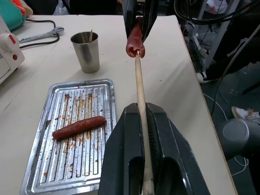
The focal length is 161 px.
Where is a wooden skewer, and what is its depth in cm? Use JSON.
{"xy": [140, 93], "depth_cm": 10.5}
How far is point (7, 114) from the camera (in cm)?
31.4
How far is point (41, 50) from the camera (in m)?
0.49
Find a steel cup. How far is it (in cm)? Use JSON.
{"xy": [85, 51], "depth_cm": 34.7}
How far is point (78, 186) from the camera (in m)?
0.21
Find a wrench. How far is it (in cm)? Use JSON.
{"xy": [41, 35], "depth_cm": 53.2}
